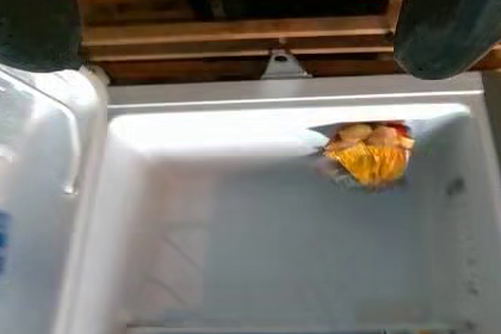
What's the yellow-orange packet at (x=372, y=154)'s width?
8.2 cm
